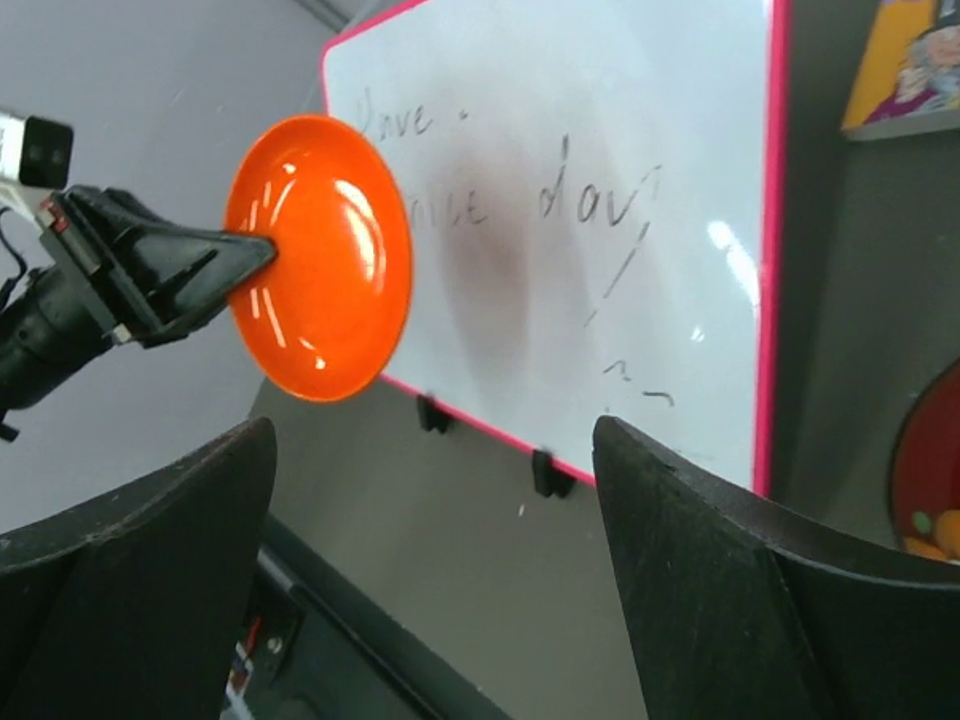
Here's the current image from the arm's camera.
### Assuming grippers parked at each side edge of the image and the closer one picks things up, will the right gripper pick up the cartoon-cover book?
yes

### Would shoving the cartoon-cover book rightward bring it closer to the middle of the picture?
no

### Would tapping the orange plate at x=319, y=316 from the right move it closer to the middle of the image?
no

